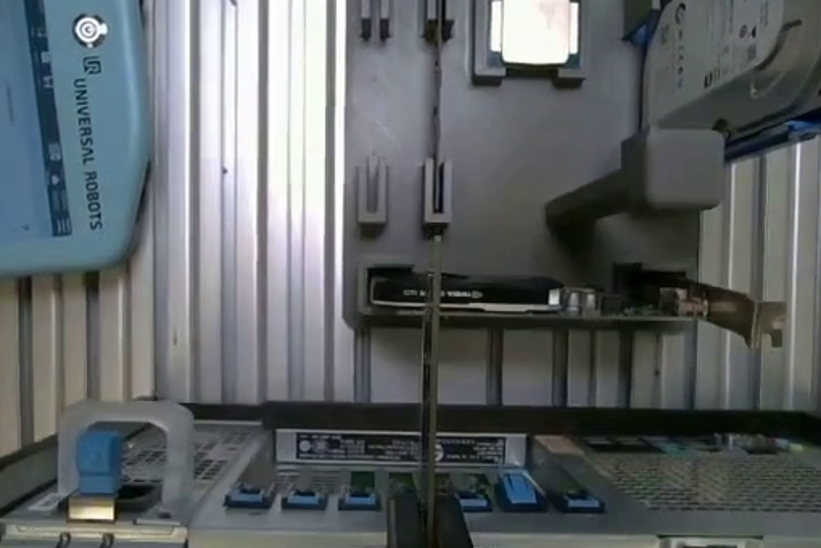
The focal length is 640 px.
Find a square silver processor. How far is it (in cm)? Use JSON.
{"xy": [532, 18], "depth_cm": 35.0}
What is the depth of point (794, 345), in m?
0.384
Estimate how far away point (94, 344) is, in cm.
37.2
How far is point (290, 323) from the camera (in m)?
0.376
